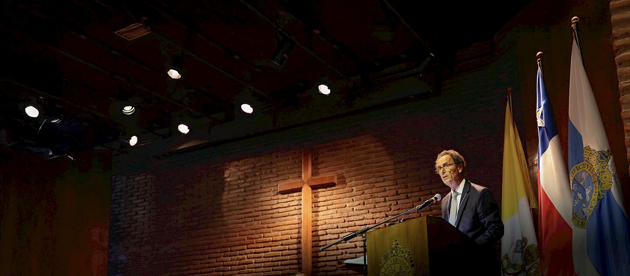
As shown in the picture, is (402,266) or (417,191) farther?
(417,191)

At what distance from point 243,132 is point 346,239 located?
162 inches

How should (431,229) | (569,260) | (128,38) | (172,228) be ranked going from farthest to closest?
(172,228), (128,38), (569,260), (431,229)

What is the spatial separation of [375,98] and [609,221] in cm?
388

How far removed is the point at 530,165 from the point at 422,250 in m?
2.67

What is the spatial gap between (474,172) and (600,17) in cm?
243

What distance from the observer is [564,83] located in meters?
5.07

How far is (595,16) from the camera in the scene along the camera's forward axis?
4582 millimetres

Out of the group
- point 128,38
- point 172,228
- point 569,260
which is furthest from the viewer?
point 172,228

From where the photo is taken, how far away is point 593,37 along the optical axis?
4.55 meters

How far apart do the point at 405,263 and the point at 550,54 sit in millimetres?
2879

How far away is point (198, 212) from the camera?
863 centimetres

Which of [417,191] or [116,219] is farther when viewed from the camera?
[116,219]

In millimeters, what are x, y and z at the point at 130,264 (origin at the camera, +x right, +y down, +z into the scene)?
(-2878, 1970, 9000)

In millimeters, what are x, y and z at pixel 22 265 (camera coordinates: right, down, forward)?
(-3177, 1383, 6254)

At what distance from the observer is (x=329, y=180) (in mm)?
7504

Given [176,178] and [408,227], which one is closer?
[408,227]

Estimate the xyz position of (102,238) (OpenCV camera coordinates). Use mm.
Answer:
(-2646, 1251, 7184)

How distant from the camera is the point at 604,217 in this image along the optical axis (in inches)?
155

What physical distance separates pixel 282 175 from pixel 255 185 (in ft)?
1.56

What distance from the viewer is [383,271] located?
376cm

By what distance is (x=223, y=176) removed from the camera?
28.3 ft

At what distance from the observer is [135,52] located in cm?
712
